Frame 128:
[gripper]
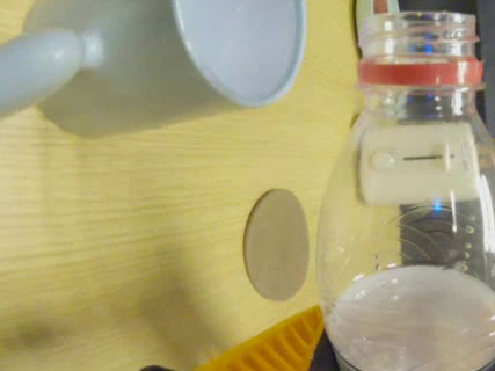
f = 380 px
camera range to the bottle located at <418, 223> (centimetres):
8.4
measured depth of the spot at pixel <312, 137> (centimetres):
40.4
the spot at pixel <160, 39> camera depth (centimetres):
11.1
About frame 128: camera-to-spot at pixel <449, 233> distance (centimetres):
8.2
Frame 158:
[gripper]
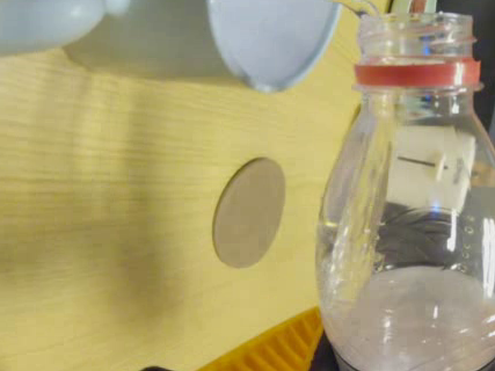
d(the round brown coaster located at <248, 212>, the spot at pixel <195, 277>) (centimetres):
8.4
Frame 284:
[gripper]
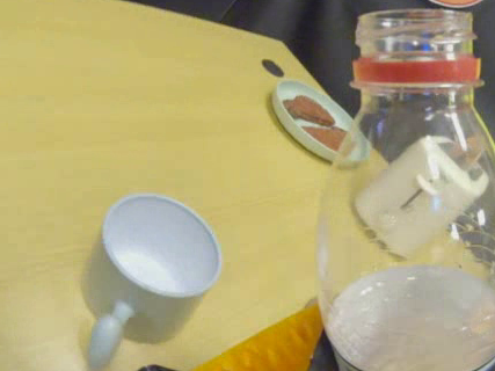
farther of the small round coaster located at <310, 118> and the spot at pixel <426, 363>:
small round coaster located at <310, 118>
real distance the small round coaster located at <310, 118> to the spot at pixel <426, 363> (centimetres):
63.0
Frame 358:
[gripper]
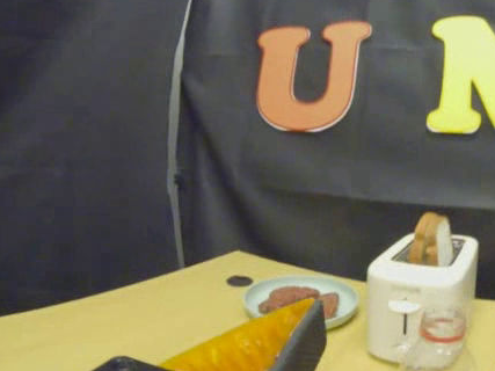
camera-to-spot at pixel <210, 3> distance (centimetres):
116.9
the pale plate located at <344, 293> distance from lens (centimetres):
66.4
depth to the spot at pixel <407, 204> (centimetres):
74.3
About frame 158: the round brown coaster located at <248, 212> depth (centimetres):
33.7
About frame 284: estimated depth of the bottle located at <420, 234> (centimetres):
8.2
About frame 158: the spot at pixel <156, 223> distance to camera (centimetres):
25.1
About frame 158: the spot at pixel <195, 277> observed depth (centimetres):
29.0
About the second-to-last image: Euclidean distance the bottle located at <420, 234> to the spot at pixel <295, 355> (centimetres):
6.3
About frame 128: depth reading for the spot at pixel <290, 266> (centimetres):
33.1
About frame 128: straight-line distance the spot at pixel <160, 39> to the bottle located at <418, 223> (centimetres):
9.8
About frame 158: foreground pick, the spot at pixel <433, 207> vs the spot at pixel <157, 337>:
spot at pixel <433, 207>
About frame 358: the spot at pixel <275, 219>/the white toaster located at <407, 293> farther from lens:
spot at pixel <275, 219>
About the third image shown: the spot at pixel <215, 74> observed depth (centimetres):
68.8
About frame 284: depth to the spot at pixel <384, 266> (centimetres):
8.9
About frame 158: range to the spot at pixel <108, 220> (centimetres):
21.8
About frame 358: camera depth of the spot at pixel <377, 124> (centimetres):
79.8
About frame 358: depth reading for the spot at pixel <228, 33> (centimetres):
113.8
